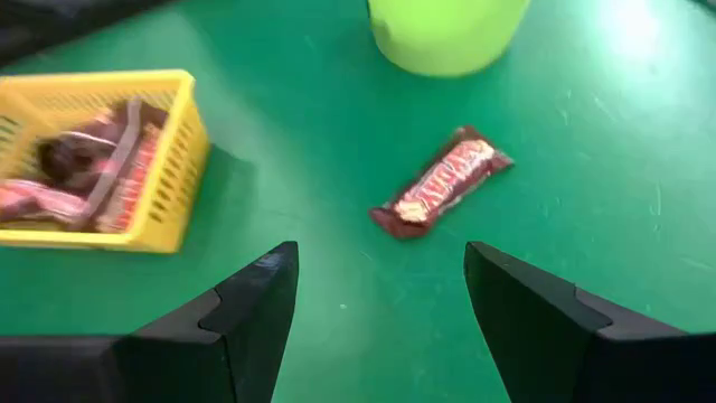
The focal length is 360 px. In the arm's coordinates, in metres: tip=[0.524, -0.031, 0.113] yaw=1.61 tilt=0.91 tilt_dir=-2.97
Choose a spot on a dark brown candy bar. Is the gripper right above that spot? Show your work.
Dark brown candy bar: at (468, 160)
Spot straight below the gripper: (408, 331)
Error right in the image ~ 0.047 m
Error up in the image ~ 0.102 m
Image right, in the arm's axes = (cos(yaw), sin(yaw)) = (cos(1.61), sin(1.61)) = (-0.039, 0.999)
Image up, in the arm's axes = (-sin(yaw), cos(yaw)) = (-0.999, -0.039)
Move = error right * image right + error up * image up = 0.047 * (-0.039, 0.999) + 0.102 * (-0.999, -0.039) = (-0.104, 0.043) m
New position = tip + move = (0.524, -0.031) + (-0.104, 0.043) = (0.420, 0.012) m
Distance to move = sqrt((-0.104)**2 + 0.043**2) = 0.113 m
Lined up (within 0.02 m)? 0.113 >= 0.02, so no
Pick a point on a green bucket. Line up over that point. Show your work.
Green bucket: at (441, 37)
Spot straight below the gripper: (408, 331)
Error right in the image ~ 0.037 m
Error up in the image ~ 0.183 m
Image right, in the arm's axes = (cos(yaw), sin(yaw)) = (cos(1.61), sin(1.61)) = (-0.039, 0.999)
Image up, in the arm's axes = (-sin(yaw), cos(yaw)) = (-0.999, -0.039)
Move = error right * image right + error up * image up = 0.037 * (-0.039, 0.999) + 0.183 * (-0.999, -0.039) = (-0.184, 0.030) m
New position = tip + move = (0.524, -0.031) + (-0.184, 0.030) = (0.340, -0.001) m
Distance to move = sqrt((-0.184)**2 + 0.030**2) = 0.186 m
Already lined up (within 0.02 m)? 0.186 >= 0.02, so no
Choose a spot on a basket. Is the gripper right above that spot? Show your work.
Basket: at (48, 102)
Spot straight below the gripper: (408, 331)
Error right in the image ~ -0.253 m
Error up in the image ~ 0.156 m
Image right, in the arm's axes = (cos(yaw), sin(yaw)) = (cos(1.61), sin(1.61)) = (-0.039, 0.999)
Image up, in the arm's axes = (-sin(yaw), cos(yaw)) = (-0.999, -0.039)
Move = error right * image right + error up * image up = -0.253 * (-0.039, 0.999) + 0.156 * (-0.999, -0.039) = (-0.146, -0.259) m
New position = tip + move = (0.524, -0.031) + (-0.146, -0.259) = (0.378, -0.290) m
Distance to move = sqrt((-0.146)**2 + (-0.259)**2) = 0.297 m
Lined up (within 0.02 m)? 0.297 >= 0.02, so no
